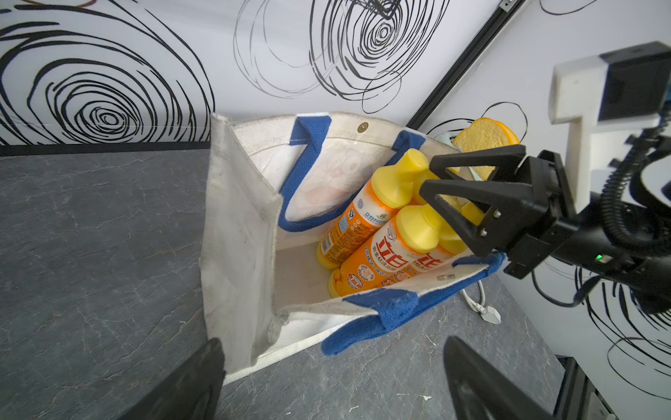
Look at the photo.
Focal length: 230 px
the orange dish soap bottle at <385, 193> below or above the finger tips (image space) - Above.
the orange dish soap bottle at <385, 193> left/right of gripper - Right.
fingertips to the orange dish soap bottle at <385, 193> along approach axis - 188 millimeters.
